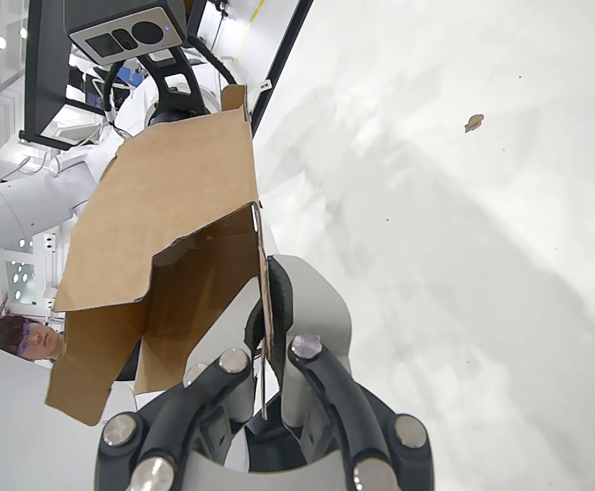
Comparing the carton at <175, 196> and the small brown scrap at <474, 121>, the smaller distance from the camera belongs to the carton.
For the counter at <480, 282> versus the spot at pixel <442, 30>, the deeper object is the spot at pixel <442, 30>.
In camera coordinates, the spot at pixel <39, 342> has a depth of 33.5 in.
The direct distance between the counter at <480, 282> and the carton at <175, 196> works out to 7.5 in.
